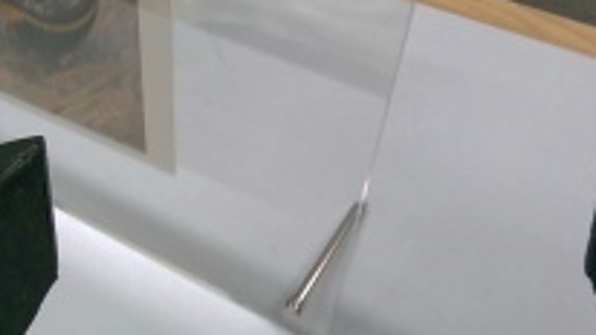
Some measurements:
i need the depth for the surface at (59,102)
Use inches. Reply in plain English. In camera coordinates, the surface at (59,102) has a depth of 9.9in.
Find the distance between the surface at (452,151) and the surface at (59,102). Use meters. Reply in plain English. Going straight from the surface at (452,151) to the surface at (59,102) covers 0.186m.
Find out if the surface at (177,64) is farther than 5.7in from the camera Yes
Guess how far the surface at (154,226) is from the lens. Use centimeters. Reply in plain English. The surface at (154,226) sits 27.7cm from the camera.
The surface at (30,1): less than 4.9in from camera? No
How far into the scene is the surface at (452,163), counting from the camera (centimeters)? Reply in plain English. Relative to the camera, the surface at (452,163) sits at a depth of 30.9cm.
